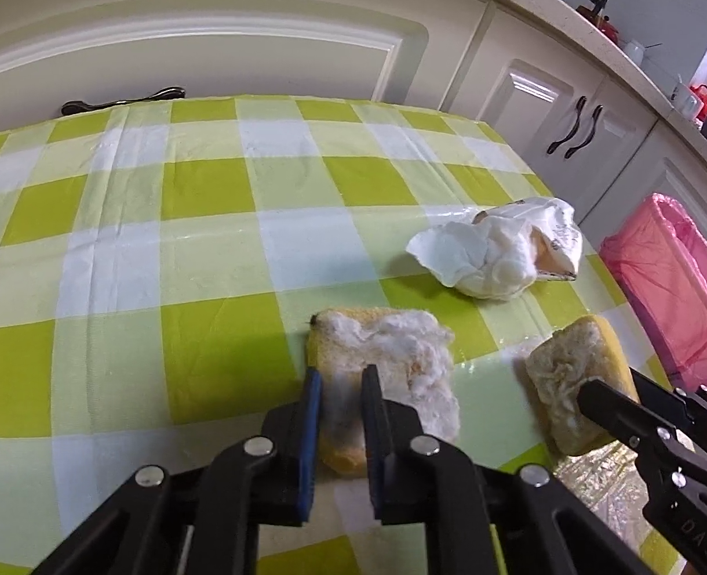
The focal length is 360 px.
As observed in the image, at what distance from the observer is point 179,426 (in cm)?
12.2

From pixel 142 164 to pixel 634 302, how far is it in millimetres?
447

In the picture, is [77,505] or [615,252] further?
[615,252]

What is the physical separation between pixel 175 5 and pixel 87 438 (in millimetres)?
322

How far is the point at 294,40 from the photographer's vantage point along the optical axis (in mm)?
278

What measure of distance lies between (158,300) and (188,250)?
33mm

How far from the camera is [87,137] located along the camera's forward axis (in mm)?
205

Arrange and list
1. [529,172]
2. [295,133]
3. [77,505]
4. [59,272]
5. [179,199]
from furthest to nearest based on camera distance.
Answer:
[529,172] → [295,133] → [179,199] → [59,272] → [77,505]

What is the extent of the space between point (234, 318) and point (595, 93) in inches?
25.22

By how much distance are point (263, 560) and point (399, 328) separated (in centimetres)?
10.6

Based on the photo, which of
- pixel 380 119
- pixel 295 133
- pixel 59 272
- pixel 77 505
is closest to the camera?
pixel 77 505

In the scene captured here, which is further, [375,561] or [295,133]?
[295,133]

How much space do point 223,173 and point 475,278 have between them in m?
0.168

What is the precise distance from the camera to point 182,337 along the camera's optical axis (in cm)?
14.4

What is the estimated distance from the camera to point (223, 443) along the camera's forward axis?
0.124 m

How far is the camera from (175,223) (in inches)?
7.08

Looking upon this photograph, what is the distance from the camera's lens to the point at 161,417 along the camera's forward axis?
122 mm

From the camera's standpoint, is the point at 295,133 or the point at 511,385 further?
the point at 295,133

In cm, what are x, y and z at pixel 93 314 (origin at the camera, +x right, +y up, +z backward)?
(-12.2, -1.3, -13.6)

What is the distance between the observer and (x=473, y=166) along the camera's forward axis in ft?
1.029

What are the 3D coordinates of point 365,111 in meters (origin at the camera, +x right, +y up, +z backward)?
(0.013, 0.171, -0.320)

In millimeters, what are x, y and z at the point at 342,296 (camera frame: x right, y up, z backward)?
(-5, -5, -182)

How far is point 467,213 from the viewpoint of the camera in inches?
10.20
